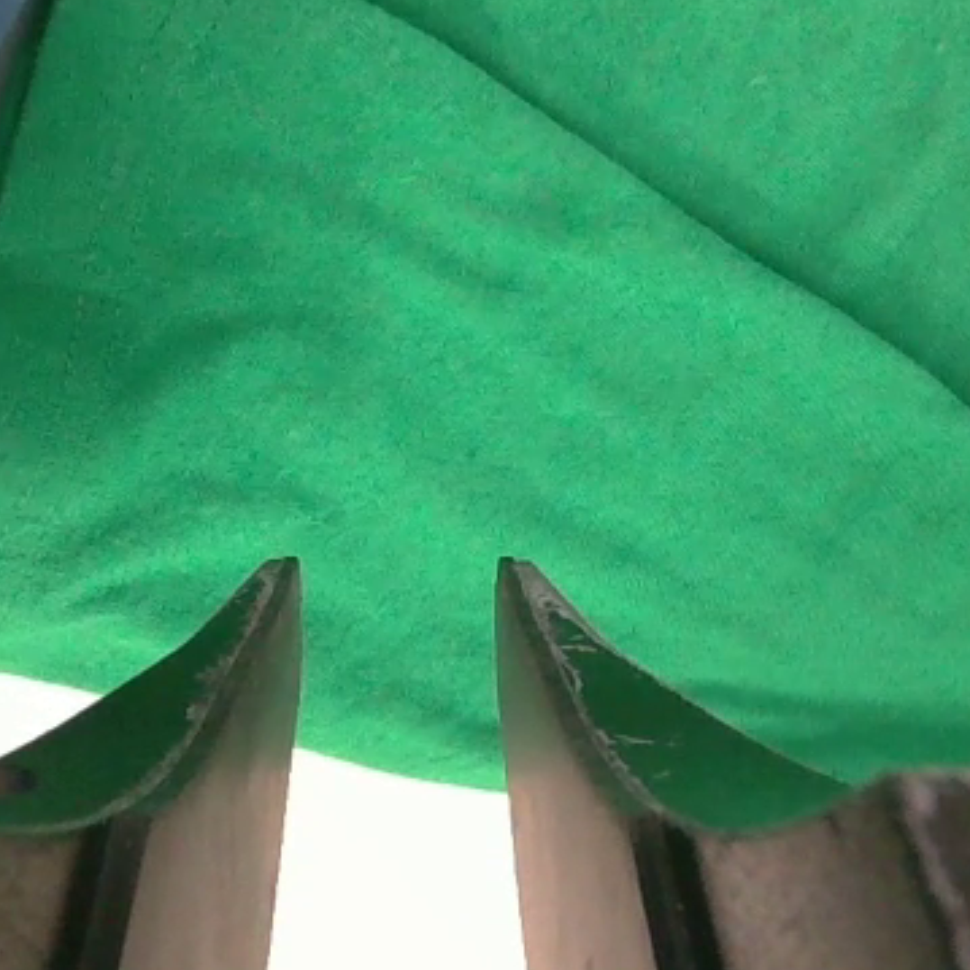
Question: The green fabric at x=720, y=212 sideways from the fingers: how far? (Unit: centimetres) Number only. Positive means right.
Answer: 5.8

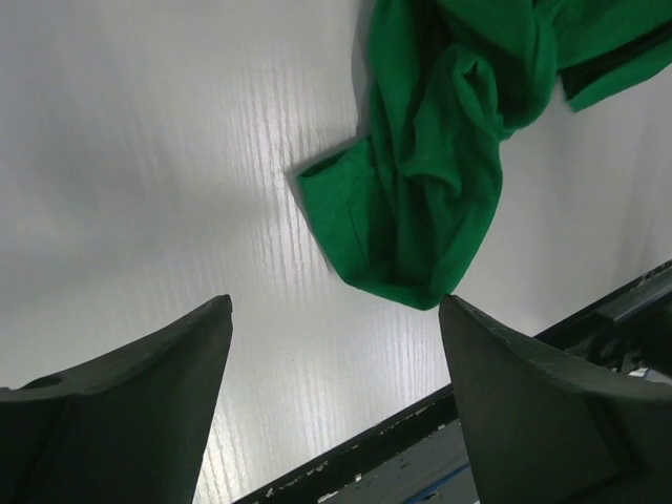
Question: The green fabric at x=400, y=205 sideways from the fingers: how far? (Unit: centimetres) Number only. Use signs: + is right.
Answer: 3.3

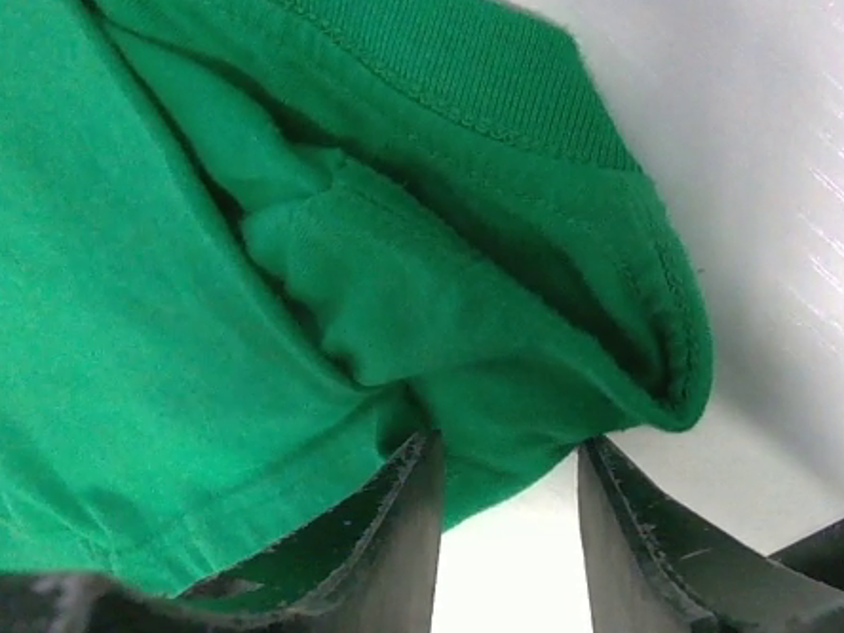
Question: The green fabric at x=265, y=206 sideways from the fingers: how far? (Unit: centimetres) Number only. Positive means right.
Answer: -4.3

